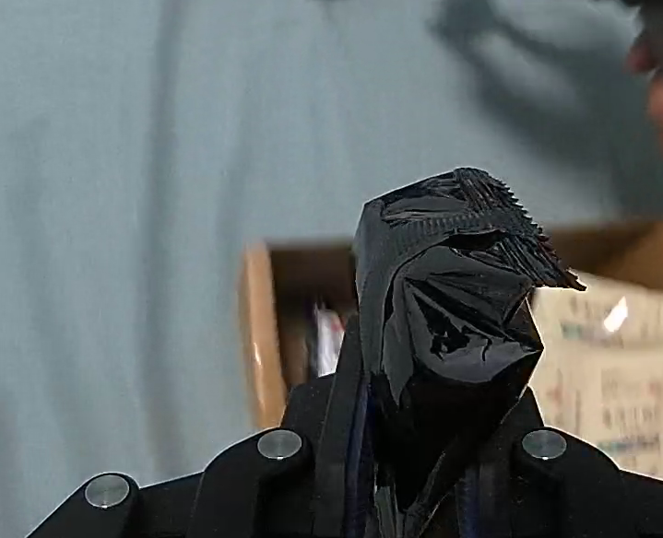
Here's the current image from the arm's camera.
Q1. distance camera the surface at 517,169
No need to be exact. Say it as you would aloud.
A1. Twenty-nine centimetres.

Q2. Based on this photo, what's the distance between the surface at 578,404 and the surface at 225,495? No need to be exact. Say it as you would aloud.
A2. Sixteen centimetres.

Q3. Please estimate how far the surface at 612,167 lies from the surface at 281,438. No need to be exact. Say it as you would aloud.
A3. Twenty-nine centimetres.

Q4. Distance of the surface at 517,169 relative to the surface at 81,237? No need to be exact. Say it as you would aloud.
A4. Twenty-two centimetres.

